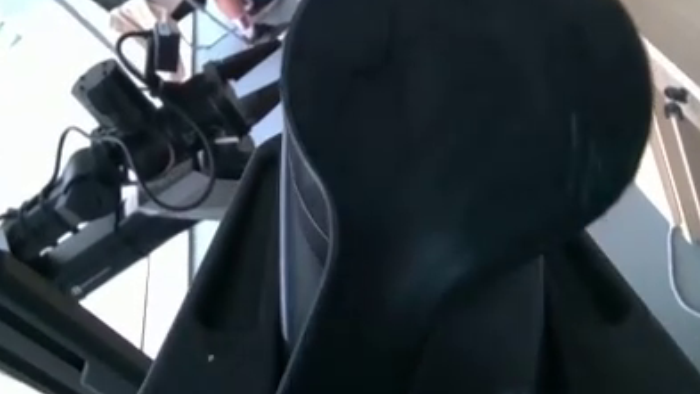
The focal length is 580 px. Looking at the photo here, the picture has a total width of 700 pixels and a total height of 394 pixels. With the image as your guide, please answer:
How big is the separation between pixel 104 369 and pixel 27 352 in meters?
0.04

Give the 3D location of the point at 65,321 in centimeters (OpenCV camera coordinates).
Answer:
(-16.6, 7.2, 33.3)

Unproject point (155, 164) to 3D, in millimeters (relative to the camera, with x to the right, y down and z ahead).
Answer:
(-221, -37, 653)

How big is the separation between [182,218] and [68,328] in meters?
0.35

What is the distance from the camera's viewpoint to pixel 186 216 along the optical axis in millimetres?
670

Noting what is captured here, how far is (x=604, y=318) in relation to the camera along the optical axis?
0.276 ft

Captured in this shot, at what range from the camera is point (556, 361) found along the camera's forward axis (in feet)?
0.27

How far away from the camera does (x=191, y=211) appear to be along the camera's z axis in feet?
2.21

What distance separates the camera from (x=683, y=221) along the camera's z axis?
3.956ft

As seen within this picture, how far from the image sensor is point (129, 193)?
68.5 centimetres

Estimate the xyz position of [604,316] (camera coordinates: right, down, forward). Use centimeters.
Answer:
(3.7, 1.7, 8.5)

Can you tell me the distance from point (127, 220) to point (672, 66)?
28.07 inches

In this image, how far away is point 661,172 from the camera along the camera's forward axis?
110.6 cm

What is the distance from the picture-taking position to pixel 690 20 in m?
0.76

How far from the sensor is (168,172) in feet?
2.17
